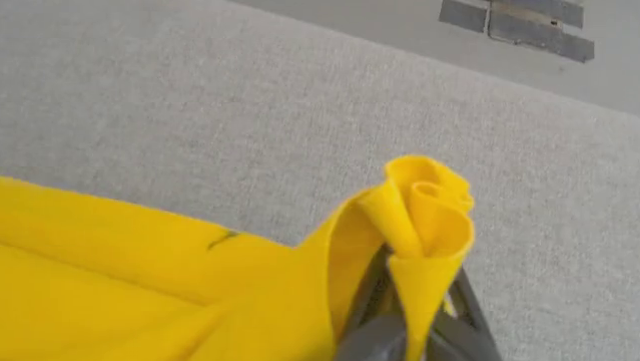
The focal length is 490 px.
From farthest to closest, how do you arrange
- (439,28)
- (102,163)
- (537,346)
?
1. (439,28)
2. (102,163)
3. (537,346)

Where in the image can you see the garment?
(8,318)

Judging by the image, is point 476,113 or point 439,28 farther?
point 439,28

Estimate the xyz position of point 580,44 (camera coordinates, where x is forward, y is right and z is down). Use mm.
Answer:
(745, 415, -219)

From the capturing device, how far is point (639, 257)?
21.7 cm

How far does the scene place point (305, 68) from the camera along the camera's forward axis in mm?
263

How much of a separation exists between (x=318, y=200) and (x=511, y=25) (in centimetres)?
66.0

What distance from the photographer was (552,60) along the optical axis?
0.732 meters

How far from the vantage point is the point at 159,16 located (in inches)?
10.83

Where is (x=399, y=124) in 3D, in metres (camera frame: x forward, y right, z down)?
(0.247, 0.040, -0.028)

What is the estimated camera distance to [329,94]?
0.834ft

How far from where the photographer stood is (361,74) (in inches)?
10.39

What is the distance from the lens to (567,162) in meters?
0.242

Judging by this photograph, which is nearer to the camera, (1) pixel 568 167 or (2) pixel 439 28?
(1) pixel 568 167

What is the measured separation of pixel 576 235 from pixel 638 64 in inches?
27.05

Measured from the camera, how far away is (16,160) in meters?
0.225

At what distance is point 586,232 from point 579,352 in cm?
5.9

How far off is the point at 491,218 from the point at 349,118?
85mm
